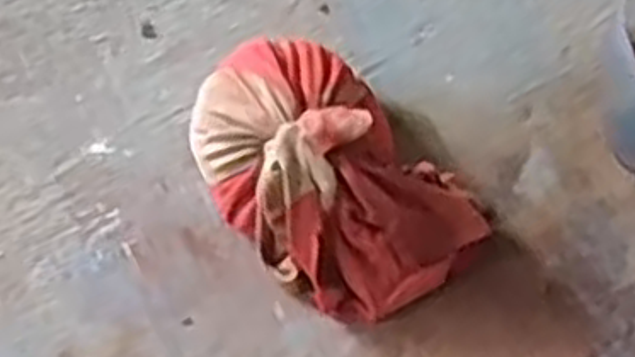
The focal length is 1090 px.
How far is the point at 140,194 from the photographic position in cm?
88.6

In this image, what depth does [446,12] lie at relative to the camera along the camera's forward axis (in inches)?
38.81

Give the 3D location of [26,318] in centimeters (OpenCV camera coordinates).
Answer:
(-22.2, 10.7, 83.2)

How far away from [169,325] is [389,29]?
33.8 cm

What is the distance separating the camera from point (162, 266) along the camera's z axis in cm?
85.3

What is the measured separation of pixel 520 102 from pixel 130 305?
367 mm

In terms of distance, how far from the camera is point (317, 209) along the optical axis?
81.1cm

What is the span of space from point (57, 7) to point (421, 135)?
352 mm

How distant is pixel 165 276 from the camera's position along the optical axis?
84.9cm

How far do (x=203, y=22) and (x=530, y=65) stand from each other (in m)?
0.29

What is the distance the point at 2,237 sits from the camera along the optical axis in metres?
0.87

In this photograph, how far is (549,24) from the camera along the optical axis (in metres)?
0.99

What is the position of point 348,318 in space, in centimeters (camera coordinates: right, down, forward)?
(2.3, 10.7, 82.9)

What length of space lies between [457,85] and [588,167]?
13.1 centimetres

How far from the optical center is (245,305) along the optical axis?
0.84m

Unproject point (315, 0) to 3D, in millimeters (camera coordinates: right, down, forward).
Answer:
(-1, -162, 993)

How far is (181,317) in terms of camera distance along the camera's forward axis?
0.83 metres
